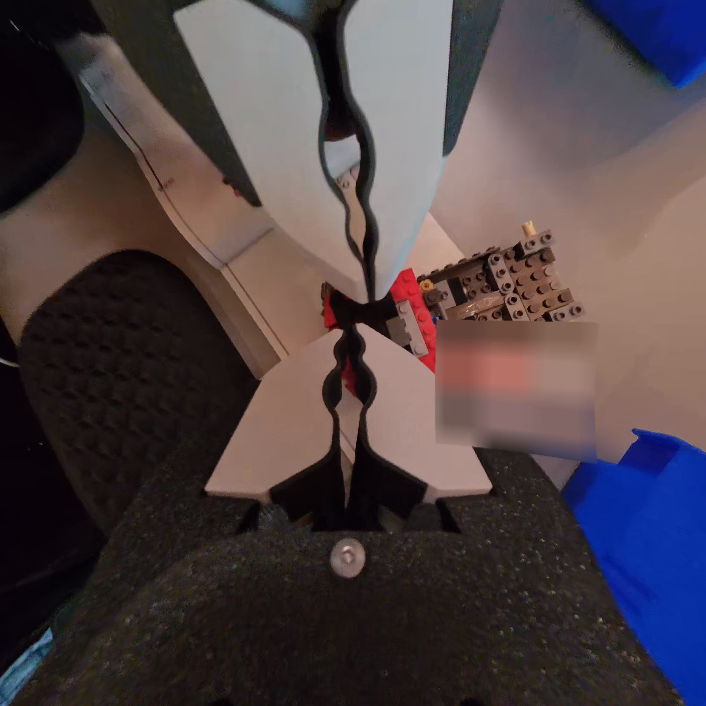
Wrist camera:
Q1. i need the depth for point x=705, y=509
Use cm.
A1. Approx. 9.2 centimetres

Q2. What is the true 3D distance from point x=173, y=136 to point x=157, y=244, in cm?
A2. Approx. 7.5 centimetres

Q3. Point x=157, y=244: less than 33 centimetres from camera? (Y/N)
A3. Y

